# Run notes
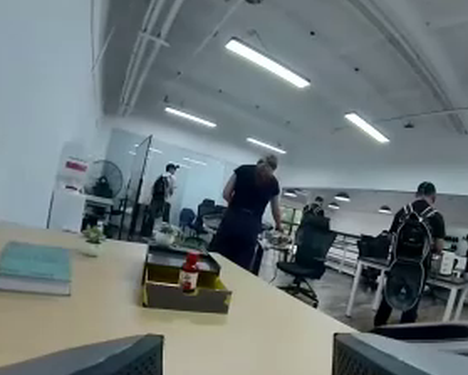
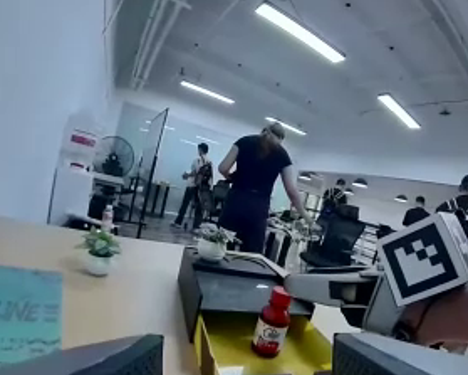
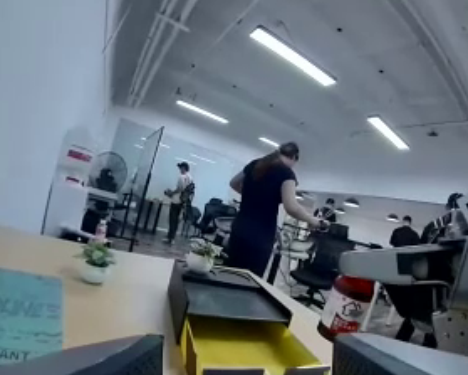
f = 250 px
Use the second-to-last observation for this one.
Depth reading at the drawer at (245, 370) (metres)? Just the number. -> 0.29
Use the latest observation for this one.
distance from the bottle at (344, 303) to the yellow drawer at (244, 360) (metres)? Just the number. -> 0.23
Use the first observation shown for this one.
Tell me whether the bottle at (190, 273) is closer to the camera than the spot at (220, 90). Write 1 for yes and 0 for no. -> 1
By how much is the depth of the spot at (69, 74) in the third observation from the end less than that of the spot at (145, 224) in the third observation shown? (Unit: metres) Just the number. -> 3.72
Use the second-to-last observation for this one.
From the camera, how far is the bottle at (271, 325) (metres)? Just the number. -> 0.33
